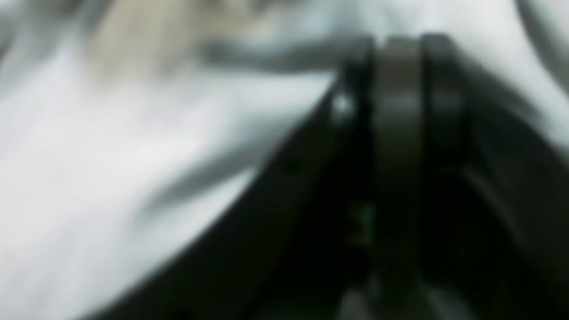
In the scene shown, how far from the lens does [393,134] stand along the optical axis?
9.0cm

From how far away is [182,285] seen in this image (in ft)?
0.222

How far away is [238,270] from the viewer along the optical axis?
6.9 centimetres

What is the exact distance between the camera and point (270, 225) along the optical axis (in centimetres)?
7.5

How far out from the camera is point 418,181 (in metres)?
0.091

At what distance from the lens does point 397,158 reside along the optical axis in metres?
0.090

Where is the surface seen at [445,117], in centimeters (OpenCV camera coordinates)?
(2.5, -0.7, 8.9)

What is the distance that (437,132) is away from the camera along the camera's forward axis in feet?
0.293

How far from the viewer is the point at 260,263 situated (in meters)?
0.069

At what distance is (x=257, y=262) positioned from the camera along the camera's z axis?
6.9cm
